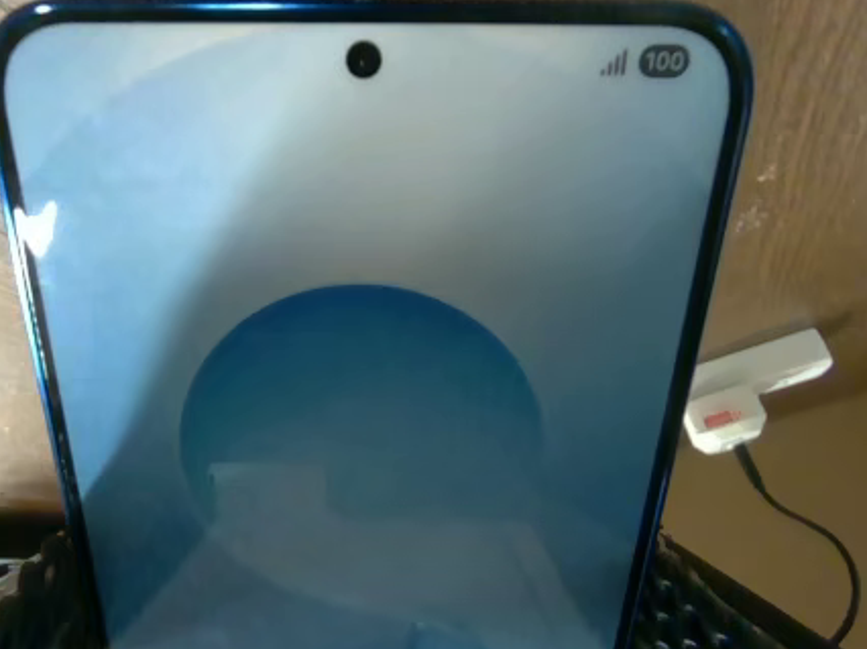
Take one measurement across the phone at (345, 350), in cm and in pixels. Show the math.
True size ≈ 7.6 cm
Endpoints: (33, 349), (695, 353)
Size in pixels = √((695 − 33)² + (353 − 349)²) = 662 px
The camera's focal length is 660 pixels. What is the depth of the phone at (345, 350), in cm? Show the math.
Depth = focal length × true size ÷ size in pixels = 660 × 7.6 ÷ 662 = 7.6 cm
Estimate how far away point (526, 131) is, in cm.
6.6
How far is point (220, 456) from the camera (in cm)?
8.1
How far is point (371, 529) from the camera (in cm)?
8.5
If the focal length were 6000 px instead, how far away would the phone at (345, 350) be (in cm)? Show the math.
Depth = focal length × true size ÷ size in pixels = 6000 × 7.6 ÷ 662 = 68.9 cm
